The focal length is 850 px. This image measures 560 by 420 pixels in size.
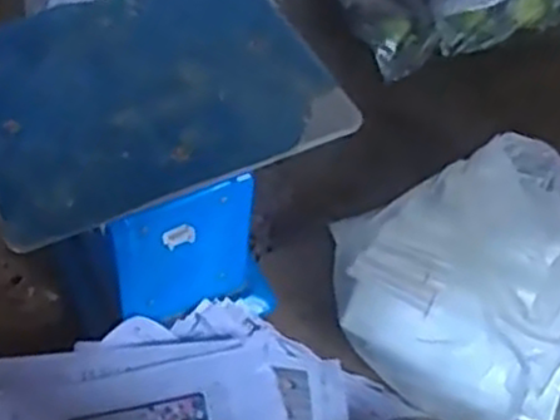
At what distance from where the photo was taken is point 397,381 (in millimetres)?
851

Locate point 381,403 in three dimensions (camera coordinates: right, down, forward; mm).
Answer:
(94, 184, 852)

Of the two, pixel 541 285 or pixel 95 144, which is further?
pixel 541 285

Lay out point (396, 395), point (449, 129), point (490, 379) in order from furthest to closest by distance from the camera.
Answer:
point (449, 129), point (396, 395), point (490, 379)

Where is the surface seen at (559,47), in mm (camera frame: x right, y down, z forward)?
(362, -215, 1167)

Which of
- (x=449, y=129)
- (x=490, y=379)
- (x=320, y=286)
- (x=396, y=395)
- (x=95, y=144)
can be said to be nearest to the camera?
(x=95, y=144)

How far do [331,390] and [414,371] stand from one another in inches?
3.14

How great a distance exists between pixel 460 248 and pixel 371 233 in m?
0.087

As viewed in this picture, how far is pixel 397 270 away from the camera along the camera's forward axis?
88.4 cm

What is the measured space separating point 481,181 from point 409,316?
0.541ft

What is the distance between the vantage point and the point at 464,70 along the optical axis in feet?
3.611

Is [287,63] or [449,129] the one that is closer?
[287,63]

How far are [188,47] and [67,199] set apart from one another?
19.0 centimetres

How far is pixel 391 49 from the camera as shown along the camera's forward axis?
42.52 inches

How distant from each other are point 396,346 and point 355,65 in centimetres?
45.2

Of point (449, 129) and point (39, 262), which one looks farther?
point (449, 129)

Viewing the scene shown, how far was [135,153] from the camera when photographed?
0.667m

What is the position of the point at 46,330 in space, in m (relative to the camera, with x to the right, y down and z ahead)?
(-0.245, 0.127, 0.882)

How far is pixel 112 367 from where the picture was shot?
0.832 m

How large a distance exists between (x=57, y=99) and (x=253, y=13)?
0.648ft

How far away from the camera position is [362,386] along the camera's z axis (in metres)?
0.861

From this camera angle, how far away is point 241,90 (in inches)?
28.28

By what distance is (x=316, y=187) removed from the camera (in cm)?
102.3
